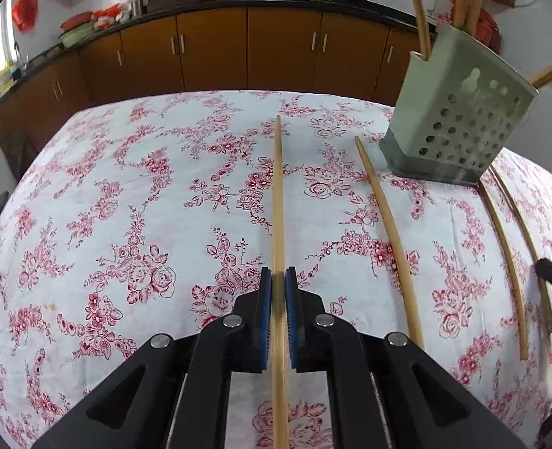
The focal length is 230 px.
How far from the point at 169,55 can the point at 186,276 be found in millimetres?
1386

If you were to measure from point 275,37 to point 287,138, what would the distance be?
1137mm

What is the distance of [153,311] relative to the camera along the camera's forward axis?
0.12 m

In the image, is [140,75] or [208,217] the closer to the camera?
[208,217]

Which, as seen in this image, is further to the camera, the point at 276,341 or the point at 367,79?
the point at 367,79

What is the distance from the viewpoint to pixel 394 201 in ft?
0.57

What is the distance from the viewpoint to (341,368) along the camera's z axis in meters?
0.06

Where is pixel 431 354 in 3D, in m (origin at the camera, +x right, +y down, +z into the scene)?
(0.094, 0.080, 0.104)

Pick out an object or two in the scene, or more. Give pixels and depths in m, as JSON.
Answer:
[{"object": "holder", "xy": [458, 121], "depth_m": 0.136}]

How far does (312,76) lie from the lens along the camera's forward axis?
111.8cm

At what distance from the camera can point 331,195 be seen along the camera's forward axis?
0.17 m

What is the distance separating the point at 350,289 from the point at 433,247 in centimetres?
8.0

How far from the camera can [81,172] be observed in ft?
0.58

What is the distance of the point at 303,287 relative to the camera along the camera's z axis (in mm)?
131

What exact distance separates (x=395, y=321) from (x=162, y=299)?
0.14m

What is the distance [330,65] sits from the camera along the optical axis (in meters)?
1.05

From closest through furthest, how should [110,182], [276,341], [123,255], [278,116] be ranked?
[276,341], [123,255], [110,182], [278,116]

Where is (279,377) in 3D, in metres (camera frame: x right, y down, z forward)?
(0.002, 0.077, 0.100)
